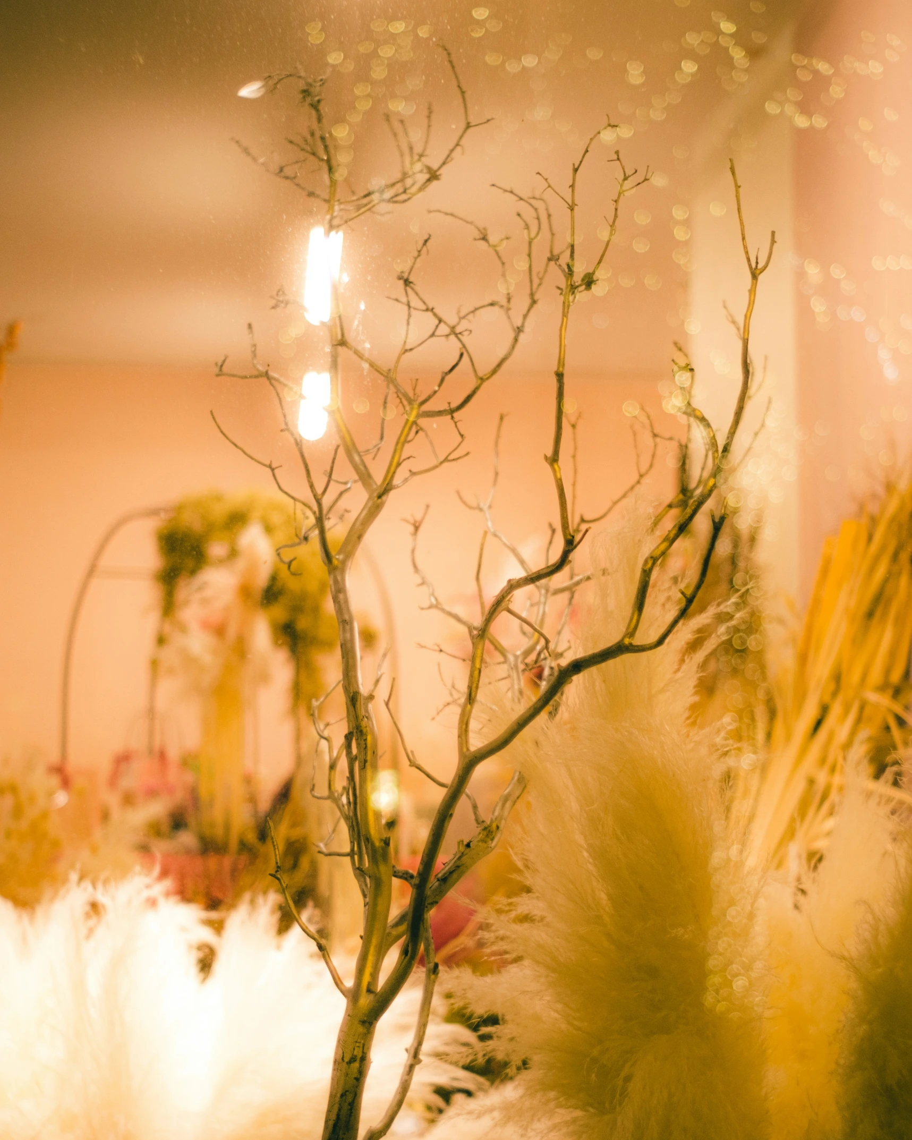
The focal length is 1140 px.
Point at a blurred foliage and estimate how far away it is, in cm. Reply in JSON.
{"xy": [285, 585], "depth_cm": 351.2}
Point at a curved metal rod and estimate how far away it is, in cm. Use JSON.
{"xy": [75, 620], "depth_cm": 345.1}
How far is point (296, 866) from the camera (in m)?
3.521
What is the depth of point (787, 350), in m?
4.248
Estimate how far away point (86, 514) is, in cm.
346.6
